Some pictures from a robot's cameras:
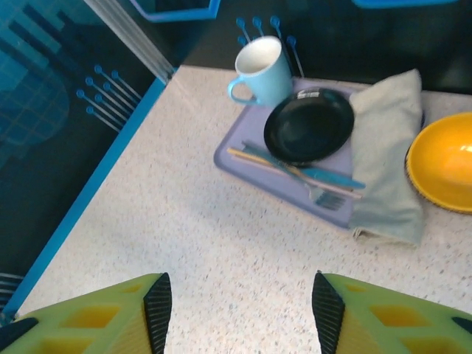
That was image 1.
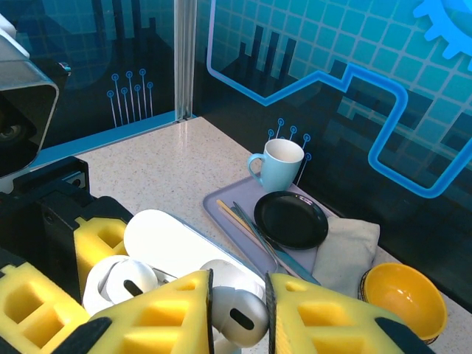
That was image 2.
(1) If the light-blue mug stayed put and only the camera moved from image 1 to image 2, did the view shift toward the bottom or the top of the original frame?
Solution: the top
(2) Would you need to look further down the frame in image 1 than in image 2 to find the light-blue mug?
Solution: no
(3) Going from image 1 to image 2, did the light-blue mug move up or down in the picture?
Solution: down
